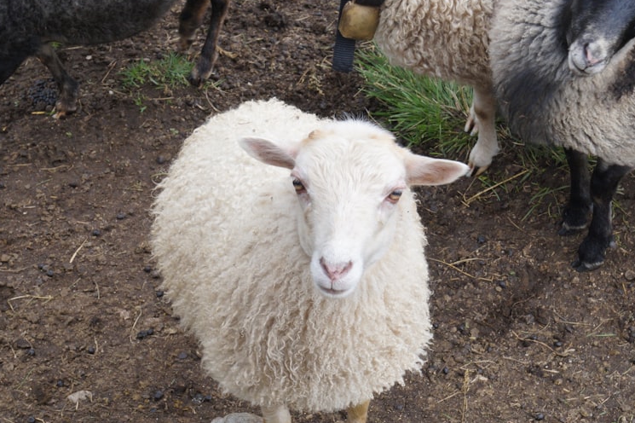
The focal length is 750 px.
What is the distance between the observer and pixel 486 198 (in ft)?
14.6

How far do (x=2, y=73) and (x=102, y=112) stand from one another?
2.28 feet

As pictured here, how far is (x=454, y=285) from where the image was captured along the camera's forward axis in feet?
13.5

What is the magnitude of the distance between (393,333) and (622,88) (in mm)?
1796

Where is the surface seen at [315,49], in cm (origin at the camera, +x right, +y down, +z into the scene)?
(-1, -115, 536)

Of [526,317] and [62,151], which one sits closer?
[526,317]

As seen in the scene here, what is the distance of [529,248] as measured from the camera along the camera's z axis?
4227 millimetres

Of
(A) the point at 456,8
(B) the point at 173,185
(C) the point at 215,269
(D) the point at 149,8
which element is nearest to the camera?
(C) the point at 215,269

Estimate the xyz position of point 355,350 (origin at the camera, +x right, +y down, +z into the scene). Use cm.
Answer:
(13, 48, 256)

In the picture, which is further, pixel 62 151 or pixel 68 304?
pixel 62 151

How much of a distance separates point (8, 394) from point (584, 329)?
9.57 feet

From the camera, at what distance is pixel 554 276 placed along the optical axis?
4.09m

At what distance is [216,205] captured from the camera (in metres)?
2.91

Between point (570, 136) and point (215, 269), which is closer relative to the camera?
point (215, 269)

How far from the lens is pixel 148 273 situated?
4246mm

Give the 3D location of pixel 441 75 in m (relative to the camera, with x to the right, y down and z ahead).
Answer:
(0.69, -0.75, 4.16)

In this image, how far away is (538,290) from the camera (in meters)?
4.04

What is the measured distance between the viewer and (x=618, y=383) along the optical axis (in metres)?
3.63

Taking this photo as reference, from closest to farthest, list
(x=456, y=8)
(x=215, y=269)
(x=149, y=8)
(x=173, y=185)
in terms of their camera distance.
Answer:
(x=215, y=269)
(x=173, y=185)
(x=456, y=8)
(x=149, y=8)

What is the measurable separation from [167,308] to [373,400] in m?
1.24

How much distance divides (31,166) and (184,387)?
6.46 feet

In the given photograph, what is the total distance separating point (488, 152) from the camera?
4435 mm

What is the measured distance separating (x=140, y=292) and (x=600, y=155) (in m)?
2.55
